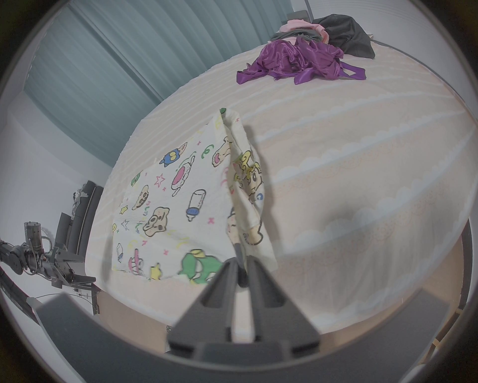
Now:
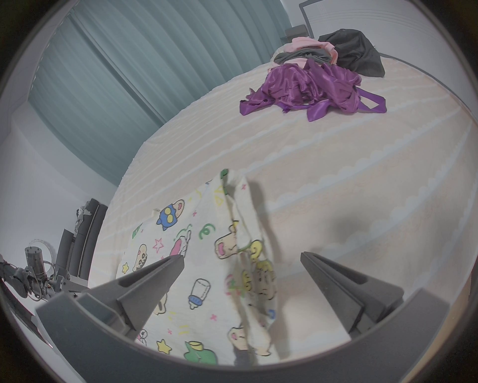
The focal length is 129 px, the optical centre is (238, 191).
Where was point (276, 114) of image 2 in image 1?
[268, 81]
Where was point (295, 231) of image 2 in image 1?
[278, 151]
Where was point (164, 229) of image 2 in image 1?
[166, 165]
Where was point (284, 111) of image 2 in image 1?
[276, 78]
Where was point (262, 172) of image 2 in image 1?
[253, 118]
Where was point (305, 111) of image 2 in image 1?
[293, 77]
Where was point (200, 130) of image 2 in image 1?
[199, 99]
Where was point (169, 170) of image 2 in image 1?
[169, 133]
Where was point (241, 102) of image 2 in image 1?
[238, 72]
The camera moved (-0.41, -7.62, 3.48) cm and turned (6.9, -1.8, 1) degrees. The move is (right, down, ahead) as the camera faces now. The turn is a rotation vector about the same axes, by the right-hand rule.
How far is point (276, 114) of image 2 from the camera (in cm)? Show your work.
Same point in image 1: (268, 81)
Lens distortion: too large to triangulate
Depth by eye ≈ 25.8 cm
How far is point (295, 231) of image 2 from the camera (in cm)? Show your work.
Same point in image 1: (278, 151)
Lens distortion: small
Without the rotation = (278, 151) rotated by (-6.9, 1.8, -1) degrees = (281, 166)
Shift in y = 166 - 231 = -65 px
Pixels from centre = 166 - 191 = -25 px
Depth = (focal length * move down - pixels from centre * move ahead) / shift = (129 * (-7.62) - (-25) * 3.48) / (-65) = (-982.98 - (-87)) / (-65) = -895.98 / (-65) = 13.8 cm
